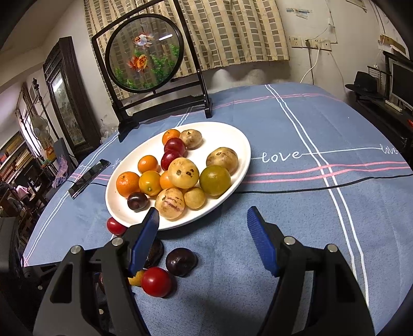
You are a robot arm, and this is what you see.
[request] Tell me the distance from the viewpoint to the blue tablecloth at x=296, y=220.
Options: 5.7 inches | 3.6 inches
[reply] 5.7 inches
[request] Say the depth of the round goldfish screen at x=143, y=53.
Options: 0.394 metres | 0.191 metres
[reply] 0.394 metres
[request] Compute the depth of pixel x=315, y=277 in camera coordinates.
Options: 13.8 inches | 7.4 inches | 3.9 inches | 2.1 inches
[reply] 2.1 inches
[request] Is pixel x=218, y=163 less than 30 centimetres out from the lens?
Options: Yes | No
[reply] Yes
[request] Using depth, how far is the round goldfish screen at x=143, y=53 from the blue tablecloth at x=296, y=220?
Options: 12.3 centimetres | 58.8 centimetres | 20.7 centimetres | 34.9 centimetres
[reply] 58.8 centimetres
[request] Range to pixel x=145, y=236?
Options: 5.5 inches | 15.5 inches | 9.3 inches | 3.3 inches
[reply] 3.3 inches
